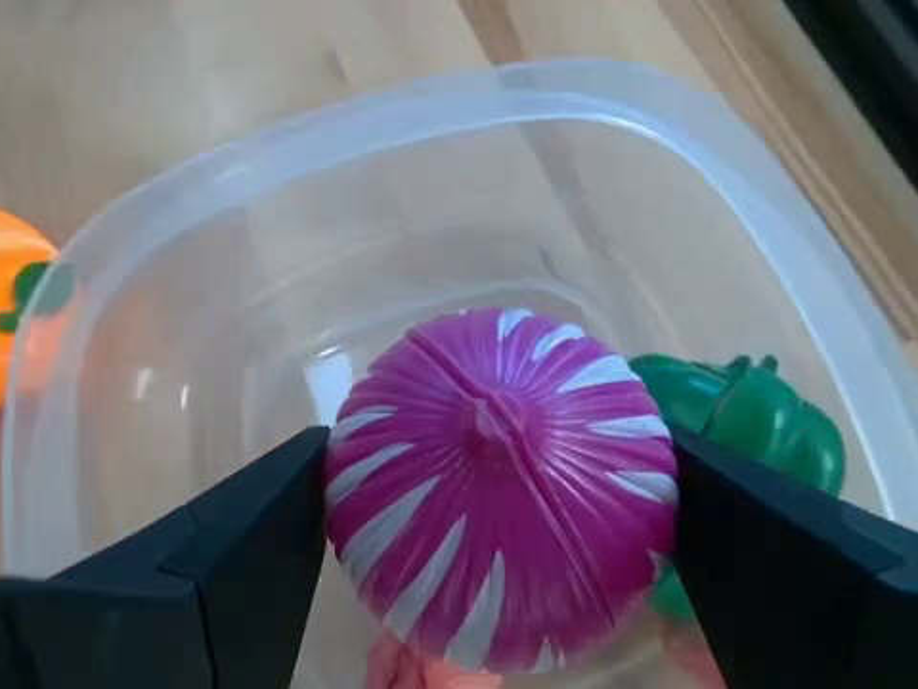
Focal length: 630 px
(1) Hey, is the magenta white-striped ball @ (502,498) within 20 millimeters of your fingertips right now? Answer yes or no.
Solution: No.
